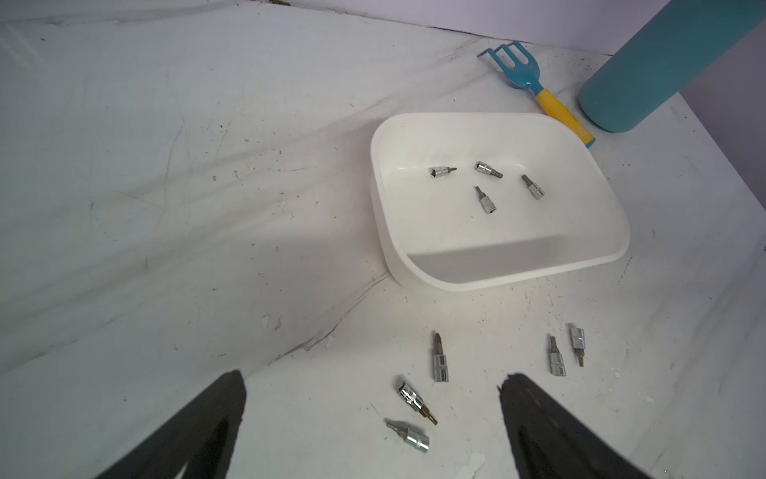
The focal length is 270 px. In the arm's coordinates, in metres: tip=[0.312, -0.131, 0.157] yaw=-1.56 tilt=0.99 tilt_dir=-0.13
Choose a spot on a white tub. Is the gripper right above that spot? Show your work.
White tub: at (517, 274)
Going straight down, the gripper lands at: (342, 391)
Offset right in the picture ~ 0.126 m
Offset up in the picture ~ 0.074 m
Picture right, in the arm's axes = (cos(yaw), sin(yaw)) = (cos(-1.56), sin(-1.56)) = (0.011, -1.000)
Picture up, in the arm's axes = (-sin(yaw), cos(yaw)) = (1.000, 0.011)
Move = offset right * picture right + offset up * picture up = 0.126 * (0.011, -1.000) + 0.074 * (1.000, 0.011) = (0.075, -0.125) m
Goal = tip + move = (0.312, -0.131) + (0.075, -0.125) = (0.387, -0.256) m
Distance to move = sqrt(0.075**2 + (-0.125)**2) = 0.146 m
Lined up (within 0.02 m)? 0.146 >= 0.02, so no
